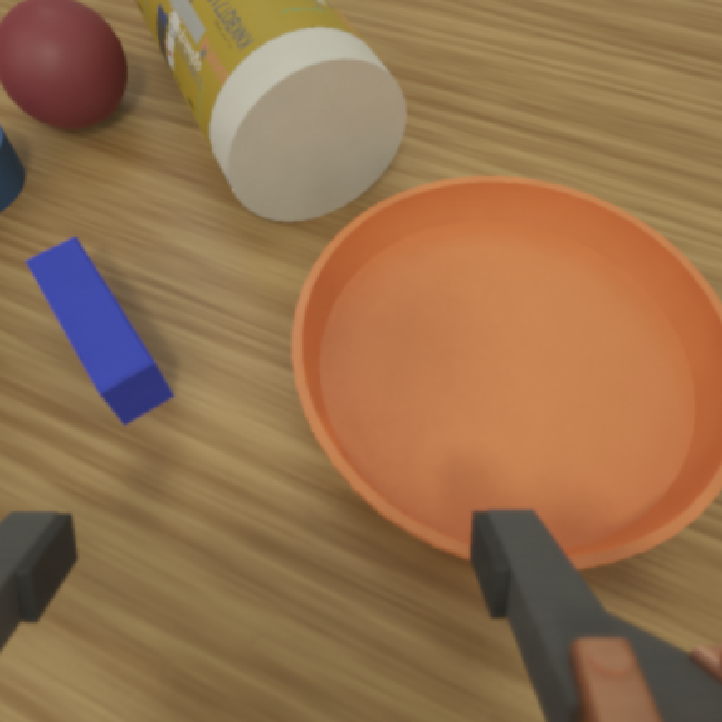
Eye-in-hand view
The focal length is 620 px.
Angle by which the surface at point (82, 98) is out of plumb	0°
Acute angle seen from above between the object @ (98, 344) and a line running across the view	54°
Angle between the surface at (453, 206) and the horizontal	70°
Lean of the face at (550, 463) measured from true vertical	90°
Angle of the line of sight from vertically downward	29°
